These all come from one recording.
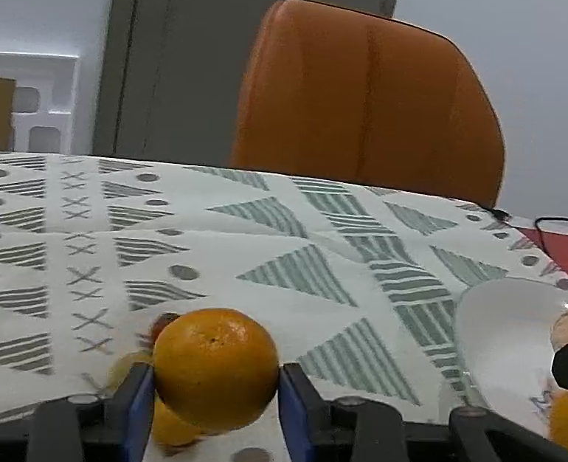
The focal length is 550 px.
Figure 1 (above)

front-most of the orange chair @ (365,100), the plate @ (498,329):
The plate
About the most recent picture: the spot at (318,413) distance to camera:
111 mm
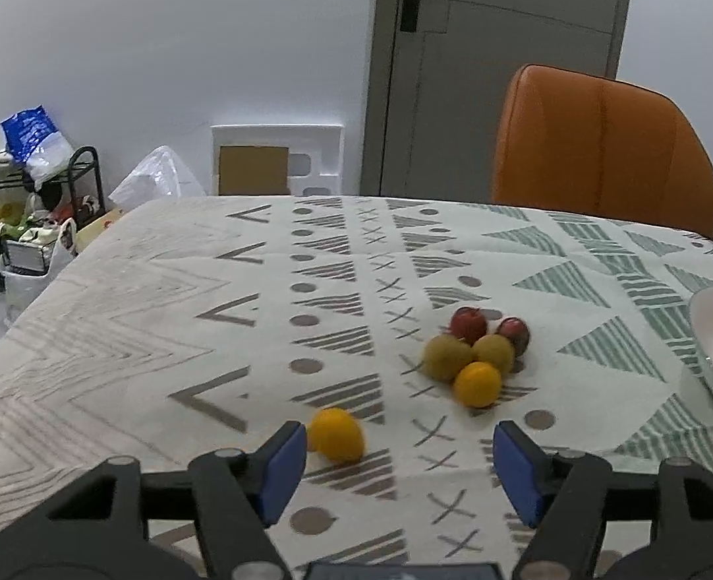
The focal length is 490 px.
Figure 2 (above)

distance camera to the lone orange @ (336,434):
220 mm
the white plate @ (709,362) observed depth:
238 mm
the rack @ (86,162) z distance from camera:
1617 mm
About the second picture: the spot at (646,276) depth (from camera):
392 mm
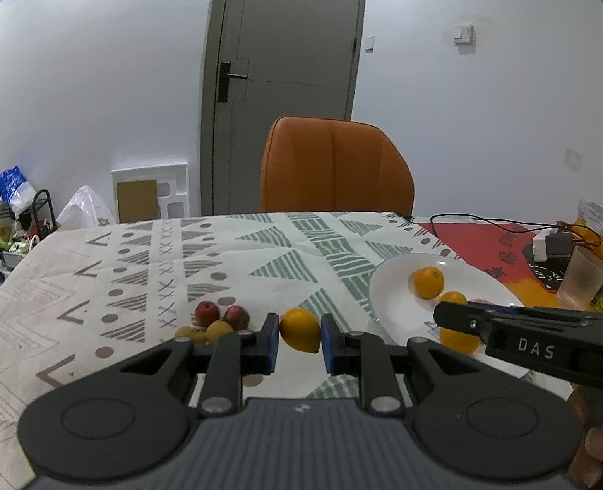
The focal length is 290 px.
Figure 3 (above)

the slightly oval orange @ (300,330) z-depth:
133 mm
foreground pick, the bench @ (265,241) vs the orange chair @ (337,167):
The bench
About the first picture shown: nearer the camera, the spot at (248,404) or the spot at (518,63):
The spot at (248,404)
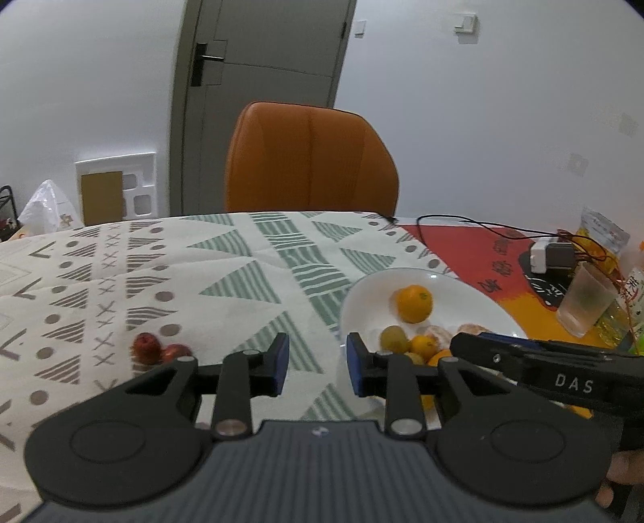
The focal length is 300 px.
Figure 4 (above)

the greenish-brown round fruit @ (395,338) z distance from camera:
247 mm
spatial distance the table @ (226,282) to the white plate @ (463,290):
261 mm
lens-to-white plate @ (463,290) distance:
314 mm
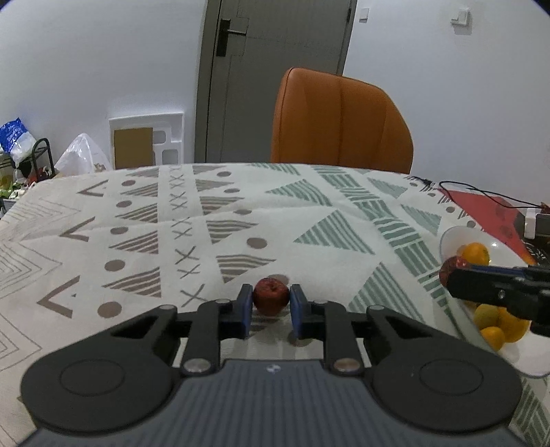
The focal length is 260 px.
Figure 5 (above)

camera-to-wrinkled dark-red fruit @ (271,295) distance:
142 mm
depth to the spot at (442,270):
141 mm
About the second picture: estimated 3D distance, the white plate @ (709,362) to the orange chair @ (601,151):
627 mm
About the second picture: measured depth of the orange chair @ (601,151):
754 mm
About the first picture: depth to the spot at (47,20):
1424 mm
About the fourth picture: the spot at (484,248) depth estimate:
538 mm
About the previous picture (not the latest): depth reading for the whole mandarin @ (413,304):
282 mm
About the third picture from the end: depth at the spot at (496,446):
37 mm
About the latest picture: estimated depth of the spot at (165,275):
182 mm
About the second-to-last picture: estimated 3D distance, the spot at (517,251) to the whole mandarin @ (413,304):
470 mm
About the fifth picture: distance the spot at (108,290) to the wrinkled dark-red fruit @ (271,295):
123 mm
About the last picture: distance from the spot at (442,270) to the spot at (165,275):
199 mm
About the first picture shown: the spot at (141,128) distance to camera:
1672 mm
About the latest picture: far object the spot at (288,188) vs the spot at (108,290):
The spot at (288,188)
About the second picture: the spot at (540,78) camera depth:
699 mm
